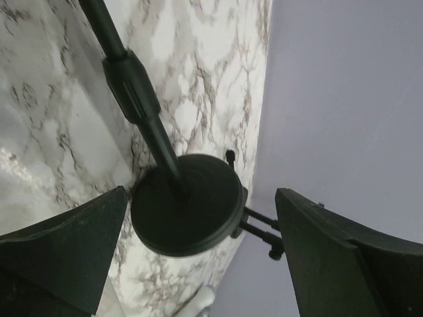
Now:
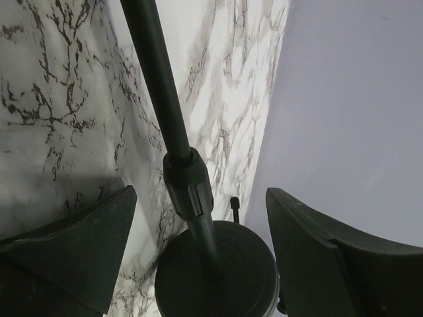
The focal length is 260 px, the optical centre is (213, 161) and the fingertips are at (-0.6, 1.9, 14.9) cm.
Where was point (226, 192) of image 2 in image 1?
[218, 142]
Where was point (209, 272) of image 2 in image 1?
[175, 191]
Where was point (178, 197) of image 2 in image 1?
[118, 95]
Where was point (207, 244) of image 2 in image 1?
[165, 158]
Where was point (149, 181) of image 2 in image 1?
[109, 97]
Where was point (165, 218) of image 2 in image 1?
[138, 144]
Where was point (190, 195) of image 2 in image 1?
[128, 92]
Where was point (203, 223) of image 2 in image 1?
[152, 128]
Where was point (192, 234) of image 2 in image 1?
[148, 145]
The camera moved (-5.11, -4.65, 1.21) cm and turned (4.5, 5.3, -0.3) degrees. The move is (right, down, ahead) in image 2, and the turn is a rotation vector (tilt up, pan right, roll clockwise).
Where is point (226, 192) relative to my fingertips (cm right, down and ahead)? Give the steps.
Match in image 1: (218, 142)
Lens distortion: small
Corrected for the turn = (218, 142) rotated by (-4.5, -5.3, 0.3) degrees = (194, 162)
Shift in x = 194 - 226 = -32 px
Pixels from centre = 194 - 213 = -19 px
Depth = (focal length * move right - pixels from centre * move ahead) / shift = (260 * (-5.11) - (-19) * 1.21) / (-32) = (-1328.6 - (-22.99)) / (-32) = -1305.61 / (-32) = 40.8 cm
Right of the camera = (x - centre x) * depth / focal length = (226 - 213) * 40.8 / 260 = 2.0 cm
Down from the camera = (y - centre y) * depth / focal length = (192 - 161) * 40.8 / 260 = 4.9 cm
Offset = (right, down, depth) - fingertips = (2.0, 4.9, 40.8) - (-0.6, 1.9, 14.9) = (2.6, 3.0, 25.9) cm
Would closing now pinch that exact spot? no
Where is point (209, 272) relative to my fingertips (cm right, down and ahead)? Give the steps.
Match in image 1: (175, 191)
Lens distortion: small
Corrected for the turn = (175, 191) rotated by (-4.5, -5.3, 0.3) degrees = (149, 212)
Shift in x = 149 - 209 = -60 px
Pixels from centre = 149 - 213 = -64 px
Depth = (focal length * move right - pixels from centre * move ahead) / shift = (260 * (-5.11) - (-64) * 1.21) / (-60) = (-1328.6 - (-77.44)) / (-60) = -1251.16 / (-60) = 20.9 cm
Right of the camera = (x - centre x) * depth / focal length = (209 - 213) * 20.9 / 260 = -0.3 cm
Down from the camera = (y - centre y) * depth / focal length = (272 - 161) * 20.9 / 260 = 8.9 cm
Offset = (right, down, depth) - fingertips = (-0.3, 8.9, 20.9) - (-0.6, 1.9, 14.9) = (0.3, 7.0, 6.0) cm
Would closing now pinch that exact spot? no
